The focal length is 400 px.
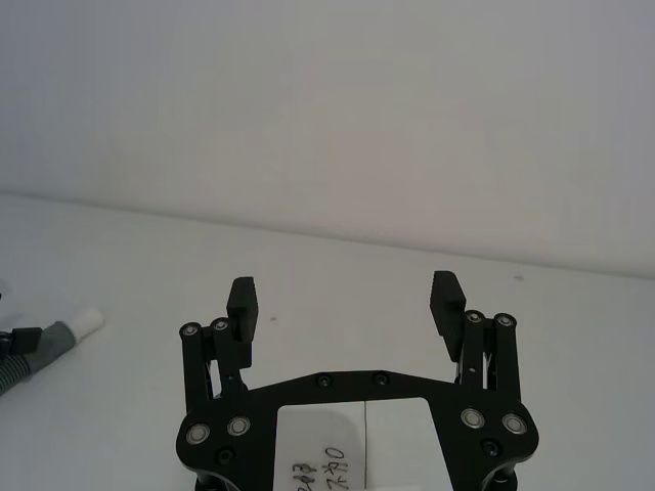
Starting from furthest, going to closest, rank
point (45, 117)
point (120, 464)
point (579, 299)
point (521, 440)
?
1. point (45, 117)
2. point (579, 299)
3. point (120, 464)
4. point (521, 440)

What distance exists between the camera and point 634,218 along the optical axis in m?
0.45

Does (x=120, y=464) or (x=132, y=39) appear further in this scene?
(x=132, y=39)

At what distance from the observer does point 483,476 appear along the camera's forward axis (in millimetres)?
96

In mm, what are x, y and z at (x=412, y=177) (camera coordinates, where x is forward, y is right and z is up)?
(469, 102, 80)

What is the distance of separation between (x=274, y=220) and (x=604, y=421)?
1.291ft

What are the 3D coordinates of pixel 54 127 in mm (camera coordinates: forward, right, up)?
(518, -351, 154)

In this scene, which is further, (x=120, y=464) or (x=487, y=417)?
(x=120, y=464)

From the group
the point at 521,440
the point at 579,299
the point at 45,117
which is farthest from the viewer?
the point at 45,117

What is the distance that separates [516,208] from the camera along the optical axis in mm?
465

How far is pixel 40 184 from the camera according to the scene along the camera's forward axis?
0.57m

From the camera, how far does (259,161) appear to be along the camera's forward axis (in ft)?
1.61

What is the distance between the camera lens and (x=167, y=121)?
1.597ft

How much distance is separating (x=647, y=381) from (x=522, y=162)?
0.24 metres

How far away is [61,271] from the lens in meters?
0.42

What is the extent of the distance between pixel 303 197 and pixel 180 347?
238 millimetres

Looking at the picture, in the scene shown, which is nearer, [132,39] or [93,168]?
[132,39]

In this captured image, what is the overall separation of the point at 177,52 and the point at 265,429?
44.3cm

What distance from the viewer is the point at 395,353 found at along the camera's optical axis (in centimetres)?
33.5

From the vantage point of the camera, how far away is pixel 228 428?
0.11 meters

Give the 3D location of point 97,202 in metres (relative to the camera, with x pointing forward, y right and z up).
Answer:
(0.562, -0.319, 0.062)

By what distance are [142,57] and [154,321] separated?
295 millimetres

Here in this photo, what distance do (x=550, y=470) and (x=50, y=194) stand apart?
2.168 feet
